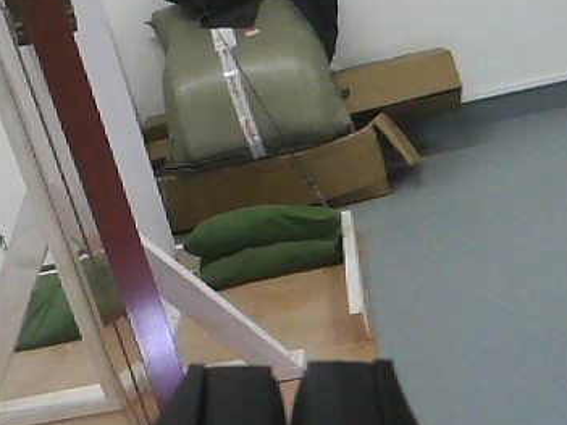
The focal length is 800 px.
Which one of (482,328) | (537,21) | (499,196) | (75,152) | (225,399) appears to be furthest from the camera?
(537,21)

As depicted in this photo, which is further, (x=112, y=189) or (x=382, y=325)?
(x=382, y=325)

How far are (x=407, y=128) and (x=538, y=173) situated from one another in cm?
72.7

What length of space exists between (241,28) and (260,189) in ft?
1.854

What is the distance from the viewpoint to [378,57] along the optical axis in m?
3.140

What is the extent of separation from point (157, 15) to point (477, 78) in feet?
4.163

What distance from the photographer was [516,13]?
120.65 inches

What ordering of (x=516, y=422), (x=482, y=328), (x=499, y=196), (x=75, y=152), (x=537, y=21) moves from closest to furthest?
1. (x=75, y=152)
2. (x=516, y=422)
3. (x=482, y=328)
4. (x=499, y=196)
5. (x=537, y=21)

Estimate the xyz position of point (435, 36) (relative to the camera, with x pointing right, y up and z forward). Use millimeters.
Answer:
(589, 683, 3105)

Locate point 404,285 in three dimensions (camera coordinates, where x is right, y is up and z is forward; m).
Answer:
(0.326, -0.196, 2.148)

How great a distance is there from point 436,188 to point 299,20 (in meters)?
0.754

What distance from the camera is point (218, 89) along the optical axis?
2.651 m

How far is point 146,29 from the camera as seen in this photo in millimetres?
3145

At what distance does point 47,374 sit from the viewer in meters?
2.115

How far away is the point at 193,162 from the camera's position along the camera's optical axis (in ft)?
8.742

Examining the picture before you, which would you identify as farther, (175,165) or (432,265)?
(175,165)

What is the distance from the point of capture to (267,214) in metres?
2.313

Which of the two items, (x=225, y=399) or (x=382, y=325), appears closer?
(x=225, y=399)

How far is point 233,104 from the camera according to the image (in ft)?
8.667

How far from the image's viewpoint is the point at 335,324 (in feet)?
6.575

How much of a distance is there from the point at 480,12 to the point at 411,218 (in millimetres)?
1005

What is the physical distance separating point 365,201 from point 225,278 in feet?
2.237

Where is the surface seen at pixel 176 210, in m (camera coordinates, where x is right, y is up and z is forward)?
(-0.373, 0.005, 2.800)
